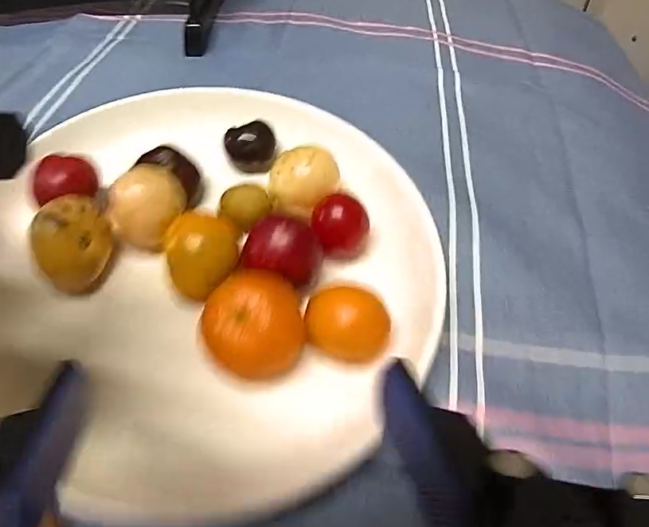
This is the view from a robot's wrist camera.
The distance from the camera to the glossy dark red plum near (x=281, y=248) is 22.1 cm.
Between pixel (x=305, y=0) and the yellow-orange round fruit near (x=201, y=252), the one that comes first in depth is the yellow-orange round fruit near (x=201, y=252).
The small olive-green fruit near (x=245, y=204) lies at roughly 24.8 cm from the camera.
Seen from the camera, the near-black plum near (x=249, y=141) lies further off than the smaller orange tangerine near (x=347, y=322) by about 7.8 cm.
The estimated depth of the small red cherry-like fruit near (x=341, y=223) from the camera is 24.0 cm.
